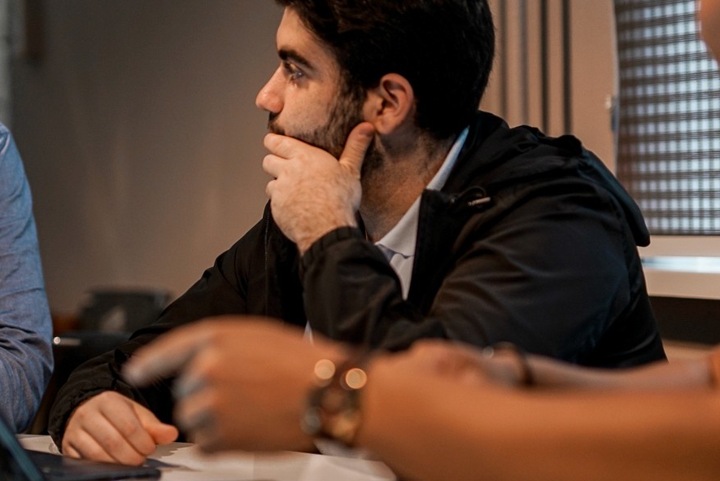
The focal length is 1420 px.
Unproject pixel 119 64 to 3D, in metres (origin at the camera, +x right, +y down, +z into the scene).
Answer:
(-0.73, -0.53, 4.30)

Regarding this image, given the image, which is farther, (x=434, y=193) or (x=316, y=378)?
(x=434, y=193)

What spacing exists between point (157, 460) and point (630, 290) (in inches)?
24.2

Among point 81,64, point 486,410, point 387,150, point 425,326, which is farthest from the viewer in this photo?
point 81,64

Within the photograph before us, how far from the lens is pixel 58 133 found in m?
4.62

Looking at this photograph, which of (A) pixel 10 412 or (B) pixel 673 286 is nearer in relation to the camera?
(A) pixel 10 412

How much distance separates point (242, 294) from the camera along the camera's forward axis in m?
1.98

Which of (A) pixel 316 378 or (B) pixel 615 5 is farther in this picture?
(B) pixel 615 5

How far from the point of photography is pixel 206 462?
158 cm

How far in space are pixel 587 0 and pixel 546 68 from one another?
0.52 ft

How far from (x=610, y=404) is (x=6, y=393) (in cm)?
126

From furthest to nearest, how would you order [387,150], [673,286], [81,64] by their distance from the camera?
[81,64] → [673,286] → [387,150]

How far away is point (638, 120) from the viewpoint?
2637mm

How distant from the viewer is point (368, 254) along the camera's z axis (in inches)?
65.9

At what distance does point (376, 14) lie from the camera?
6.17 ft

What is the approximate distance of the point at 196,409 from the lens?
3.36 feet

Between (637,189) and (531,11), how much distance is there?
0.42 m

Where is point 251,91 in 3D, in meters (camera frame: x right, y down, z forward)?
(-0.28, -0.39, 3.70)

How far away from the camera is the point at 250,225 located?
372 centimetres

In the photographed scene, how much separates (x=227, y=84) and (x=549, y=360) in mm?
2525

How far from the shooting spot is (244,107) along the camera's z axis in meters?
3.73

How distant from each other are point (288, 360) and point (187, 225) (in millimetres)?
3008

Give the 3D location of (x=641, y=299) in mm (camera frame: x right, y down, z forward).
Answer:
(356, 75, 1813)
